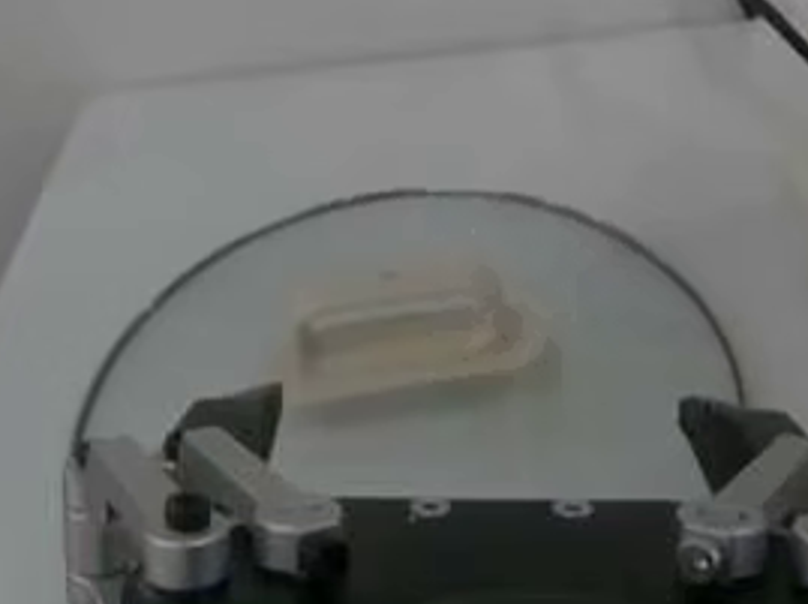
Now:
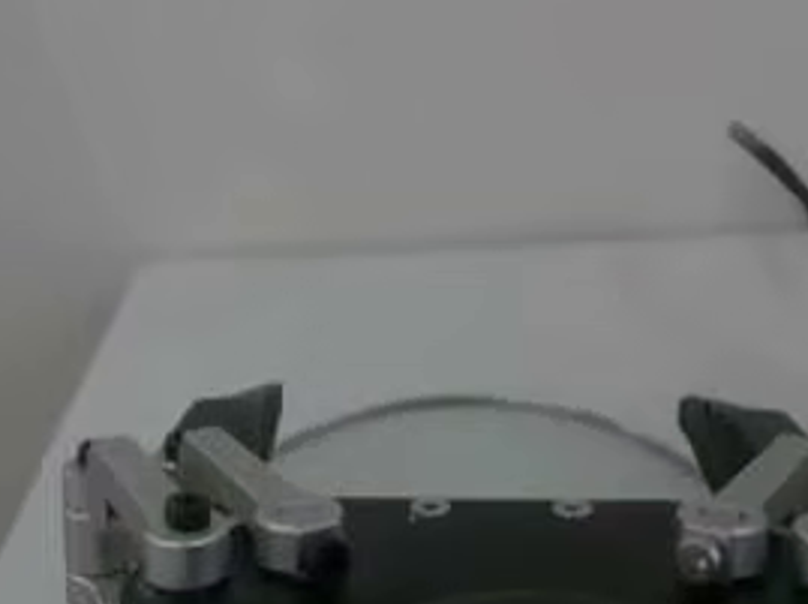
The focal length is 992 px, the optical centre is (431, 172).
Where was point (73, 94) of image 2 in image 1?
out of view
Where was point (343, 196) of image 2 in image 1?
[282, 19]
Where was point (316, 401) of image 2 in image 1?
[267, 208]
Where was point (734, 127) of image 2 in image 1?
out of view
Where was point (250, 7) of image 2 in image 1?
out of view
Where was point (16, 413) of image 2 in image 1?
out of view
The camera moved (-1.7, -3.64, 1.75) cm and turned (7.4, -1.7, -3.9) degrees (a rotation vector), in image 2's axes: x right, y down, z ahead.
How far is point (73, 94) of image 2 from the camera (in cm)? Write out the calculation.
In image 1: out of view, so can't triangulate
Depth by eye: about 59.7 cm
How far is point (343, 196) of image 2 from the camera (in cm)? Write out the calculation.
In image 1: (282, 19)
Lens distortion: small
Without the rotation = (282, 19) rotated by (-7.4, 1.7, 3.9) degrees = (320, 140)
Disparity in y = 140 - 196 = -56 px
Pixels from centre = 140 - 172 = -32 px
Depth = (focal length * move down - pixels from centre * move ahead) / disparity = (992 * (-3.64) - (-32) * 1.75) / (-56) = (-3610.88 - (-56)) / (-56) = -3554.88 / (-56) = 63.5 cm
